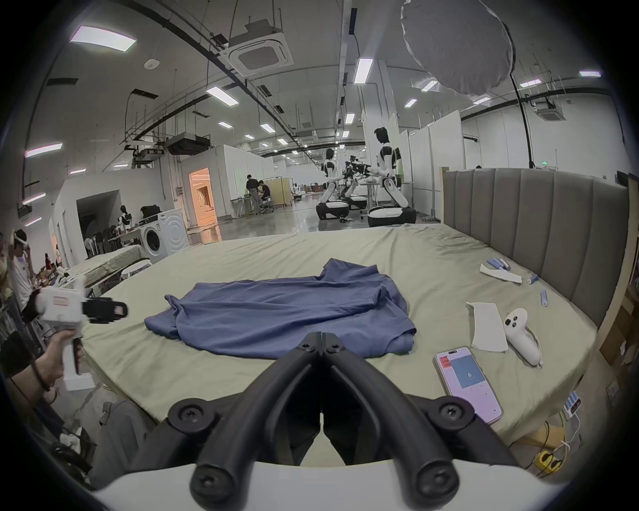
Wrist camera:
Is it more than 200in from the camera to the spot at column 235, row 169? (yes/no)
Yes.
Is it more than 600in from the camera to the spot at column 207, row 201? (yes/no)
No.
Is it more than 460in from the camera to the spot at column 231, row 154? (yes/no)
No.
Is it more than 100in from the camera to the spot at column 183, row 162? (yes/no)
Yes.
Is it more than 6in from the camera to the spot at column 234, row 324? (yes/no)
Yes.
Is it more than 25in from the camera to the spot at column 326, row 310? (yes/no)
No.
